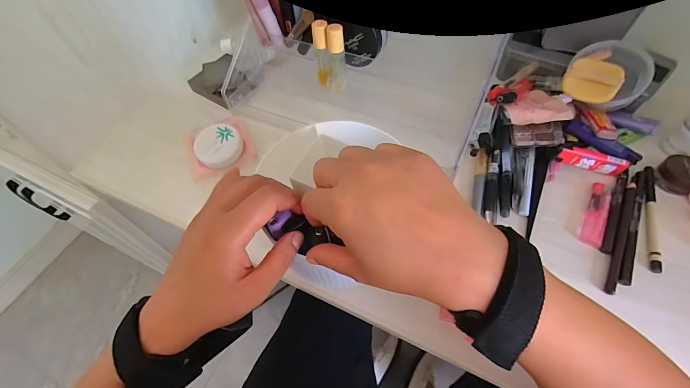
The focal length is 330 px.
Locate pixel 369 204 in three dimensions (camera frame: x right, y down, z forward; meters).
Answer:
(0.013, 0.006, 0.180)

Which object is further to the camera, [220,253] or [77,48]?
[77,48]

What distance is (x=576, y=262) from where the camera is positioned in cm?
32.0

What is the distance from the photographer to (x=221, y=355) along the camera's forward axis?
1024mm

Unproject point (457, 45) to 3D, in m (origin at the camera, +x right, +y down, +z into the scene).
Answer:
(0.163, -0.216, 0.477)

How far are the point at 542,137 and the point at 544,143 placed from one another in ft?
0.045

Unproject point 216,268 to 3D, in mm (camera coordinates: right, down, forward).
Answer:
(-83, 48, 212)

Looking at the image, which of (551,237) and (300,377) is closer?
(551,237)

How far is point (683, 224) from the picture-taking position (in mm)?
334

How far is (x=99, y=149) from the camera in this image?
445 mm

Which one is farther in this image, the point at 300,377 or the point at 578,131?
the point at 300,377

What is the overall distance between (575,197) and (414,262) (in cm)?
28.2

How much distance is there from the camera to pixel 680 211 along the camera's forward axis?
0.342m

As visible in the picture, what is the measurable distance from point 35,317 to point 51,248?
0.259 m

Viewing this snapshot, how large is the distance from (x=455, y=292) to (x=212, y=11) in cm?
58.7

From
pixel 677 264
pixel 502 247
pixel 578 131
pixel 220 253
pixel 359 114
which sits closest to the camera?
pixel 502 247

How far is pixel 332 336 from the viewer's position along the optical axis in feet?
1.649

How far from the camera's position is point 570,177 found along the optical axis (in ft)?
1.218

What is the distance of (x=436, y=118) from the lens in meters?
0.467

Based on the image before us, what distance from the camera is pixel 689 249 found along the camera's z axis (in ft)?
1.059

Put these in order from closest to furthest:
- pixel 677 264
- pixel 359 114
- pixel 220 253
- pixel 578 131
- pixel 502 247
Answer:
pixel 502 247
pixel 220 253
pixel 677 264
pixel 578 131
pixel 359 114

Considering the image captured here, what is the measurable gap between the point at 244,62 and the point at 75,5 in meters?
0.192

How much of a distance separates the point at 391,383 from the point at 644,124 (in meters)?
0.808
